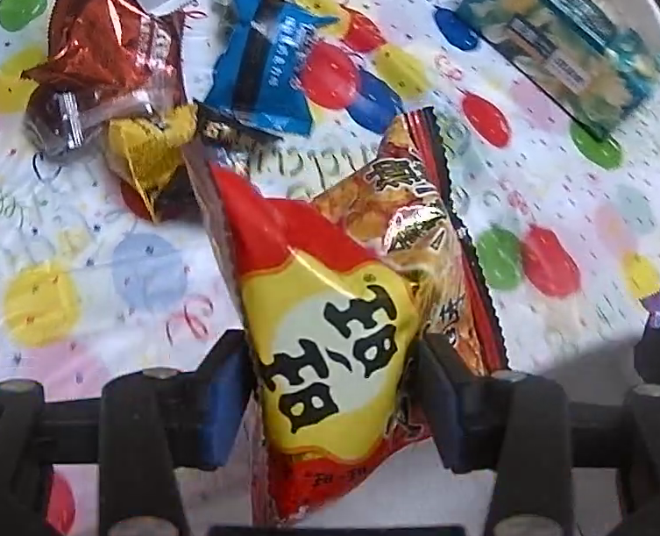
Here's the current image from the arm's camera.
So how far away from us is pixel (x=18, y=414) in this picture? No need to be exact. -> 9cm
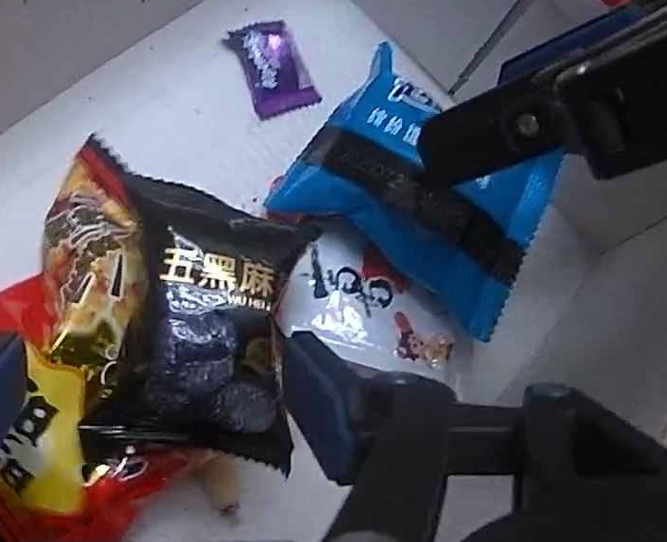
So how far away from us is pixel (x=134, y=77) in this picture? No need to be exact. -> 26cm
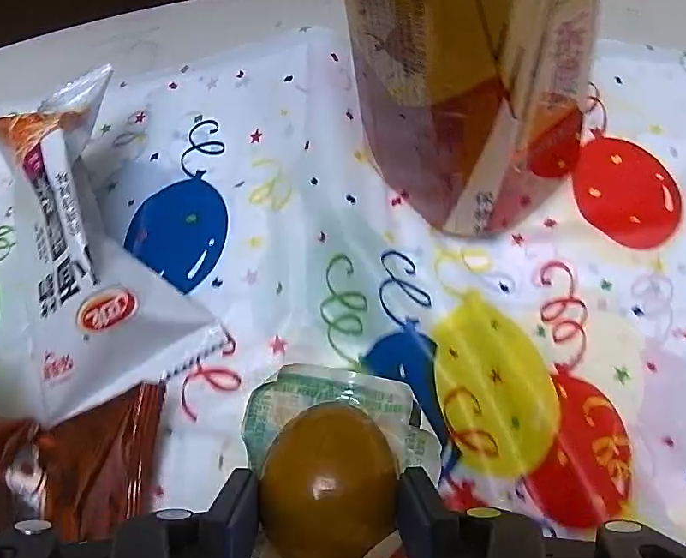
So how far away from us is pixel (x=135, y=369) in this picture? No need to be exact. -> 20cm
